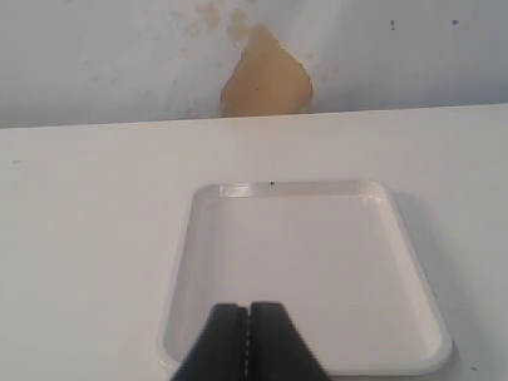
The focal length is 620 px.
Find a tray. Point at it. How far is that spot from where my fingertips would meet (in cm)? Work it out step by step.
Where the fingertips would meet: at (244, 337), depth ≈ 12.0 cm
Tray: at (317, 247), depth ≈ 47.9 cm
Ahead = object depth − fingertip depth = 47.9 − 12.0 = 35.9 cm
Right of the fingertips ≈ 6.2 cm
Down from the fingertips ≈ 2.6 cm
Straight-line distance = √(ahead² + right² + down²) = √(35.9² + 6.2² + 2.6²) = 36.5 cm
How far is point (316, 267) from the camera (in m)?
0.456
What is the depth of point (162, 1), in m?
0.684
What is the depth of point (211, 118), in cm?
75.3
